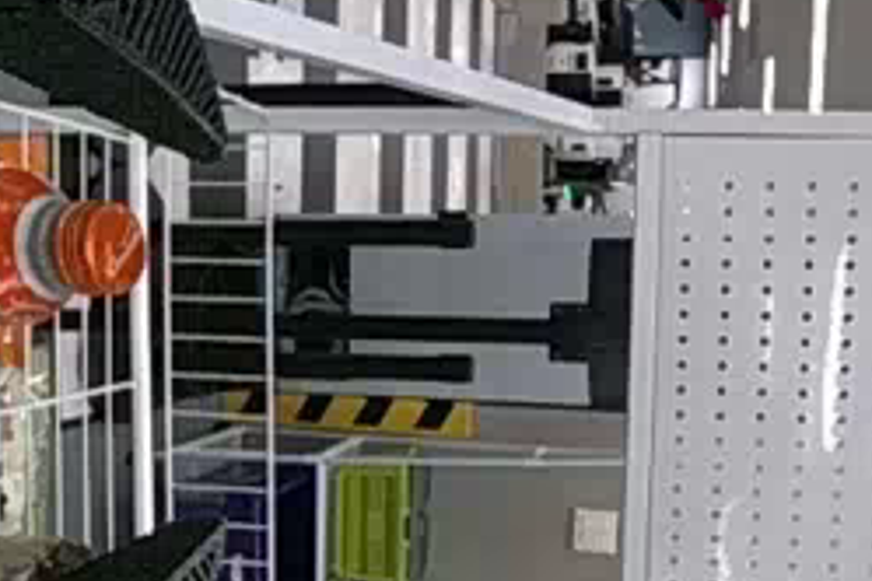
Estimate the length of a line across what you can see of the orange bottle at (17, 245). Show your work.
Actual size ≈ 6.0 cm
Edge pixels: (17, 169), (17, 323)
Apparent size = 323 − 169 = 154 px
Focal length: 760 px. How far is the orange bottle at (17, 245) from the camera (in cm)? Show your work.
Distance = focal length × actual size ÷ apparent size = 760 × 6.0 ÷ 154 = 29.6 cm
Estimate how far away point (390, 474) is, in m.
1.936
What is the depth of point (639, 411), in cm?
47.7
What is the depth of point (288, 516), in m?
1.976
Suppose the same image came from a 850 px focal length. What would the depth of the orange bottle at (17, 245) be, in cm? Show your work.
Distance = focal length × actual size ÷ apparent size = 850 × 6.0 ÷ 154 = 33.1 cm
